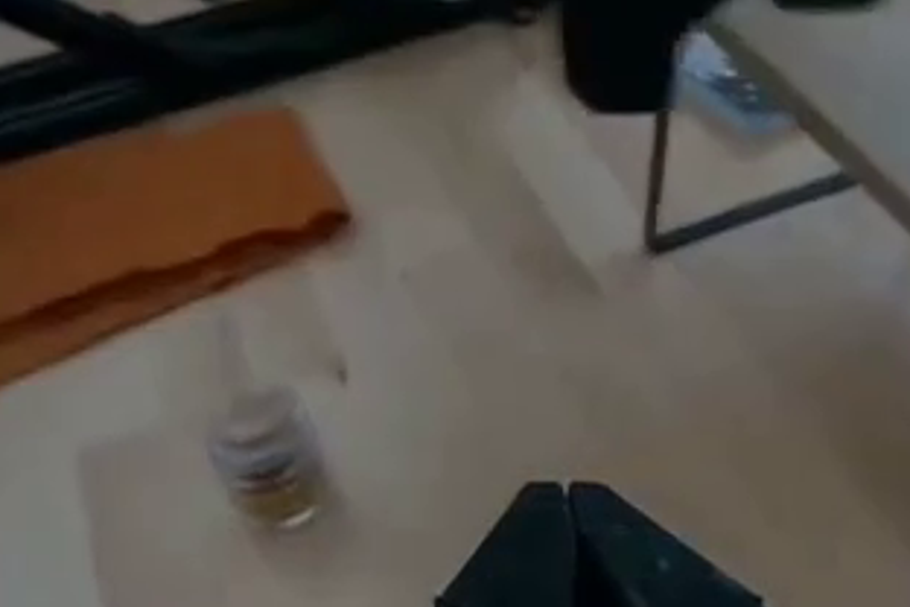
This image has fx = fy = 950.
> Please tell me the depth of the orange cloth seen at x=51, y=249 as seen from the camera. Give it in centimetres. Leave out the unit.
49.2
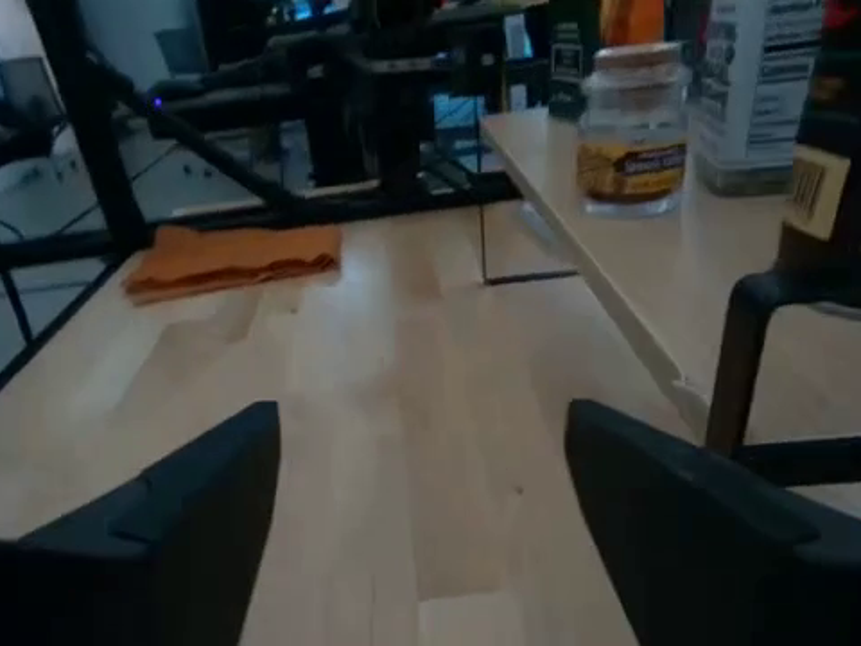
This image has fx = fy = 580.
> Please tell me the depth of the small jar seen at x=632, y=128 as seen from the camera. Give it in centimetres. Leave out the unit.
21.9
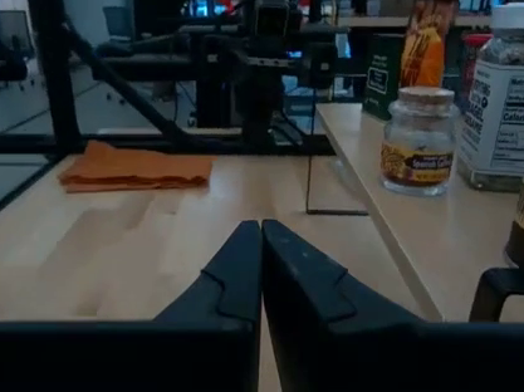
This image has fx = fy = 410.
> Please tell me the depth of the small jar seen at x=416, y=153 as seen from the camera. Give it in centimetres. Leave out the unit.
23.9
